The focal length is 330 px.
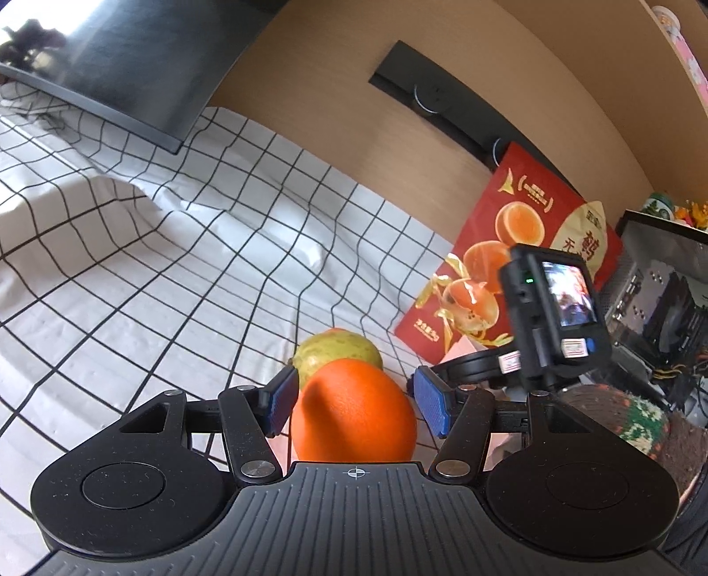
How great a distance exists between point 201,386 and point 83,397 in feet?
0.26

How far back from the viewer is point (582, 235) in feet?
1.39

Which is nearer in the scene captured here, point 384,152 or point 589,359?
point 589,359

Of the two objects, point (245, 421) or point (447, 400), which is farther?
point (447, 400)

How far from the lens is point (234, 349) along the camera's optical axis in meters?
0.24

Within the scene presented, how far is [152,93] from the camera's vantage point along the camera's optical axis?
0.27 metres

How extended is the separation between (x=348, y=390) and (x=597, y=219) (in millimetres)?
512

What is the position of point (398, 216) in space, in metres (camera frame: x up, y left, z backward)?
(0.115, -0.066, -0.491)

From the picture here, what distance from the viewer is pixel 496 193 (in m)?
0.43

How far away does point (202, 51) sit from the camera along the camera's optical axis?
26.3 cm

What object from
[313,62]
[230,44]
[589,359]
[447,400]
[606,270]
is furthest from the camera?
[606,270]

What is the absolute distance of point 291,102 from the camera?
1.379ft

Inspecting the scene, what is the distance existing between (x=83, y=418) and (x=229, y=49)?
36.2 centimetres

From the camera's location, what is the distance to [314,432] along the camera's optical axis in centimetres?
15.0

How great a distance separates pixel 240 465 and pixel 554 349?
0.18 m

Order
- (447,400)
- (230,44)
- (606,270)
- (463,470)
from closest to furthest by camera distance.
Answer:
(463,470) < (447,400) < (230,44) < (606,270)

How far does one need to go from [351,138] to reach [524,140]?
28.7 centimetres

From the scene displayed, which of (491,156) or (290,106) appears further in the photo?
(491,156)

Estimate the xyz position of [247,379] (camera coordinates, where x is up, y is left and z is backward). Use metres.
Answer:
(-0.061, 0.077, -0.222)

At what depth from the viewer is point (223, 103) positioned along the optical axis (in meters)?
0.40

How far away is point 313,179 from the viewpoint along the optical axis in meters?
0.46

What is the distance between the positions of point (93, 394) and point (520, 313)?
0.25 m

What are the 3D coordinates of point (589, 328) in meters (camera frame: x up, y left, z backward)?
(-0.024, -0.159, -0.183)
